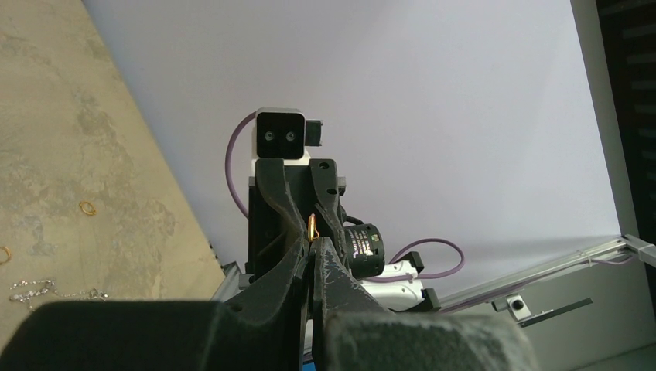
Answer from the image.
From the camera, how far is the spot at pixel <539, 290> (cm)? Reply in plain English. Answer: The spot at pixel <539, 290> has a depth from the camera of 85.1 cm.
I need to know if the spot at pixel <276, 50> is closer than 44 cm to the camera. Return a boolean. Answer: False
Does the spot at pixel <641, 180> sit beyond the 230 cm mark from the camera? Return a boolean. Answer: False
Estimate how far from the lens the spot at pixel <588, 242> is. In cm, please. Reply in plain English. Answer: The camera sees the spot at pixel <588, 242> at a depth of 81.8 cm.
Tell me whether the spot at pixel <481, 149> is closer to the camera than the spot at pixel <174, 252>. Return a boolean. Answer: False
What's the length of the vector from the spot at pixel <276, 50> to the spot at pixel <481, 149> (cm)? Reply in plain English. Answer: The real-world distance between the spot at pixel <276, 50> and the spot at pixel <481, 149> is approximately 51.2 cm.
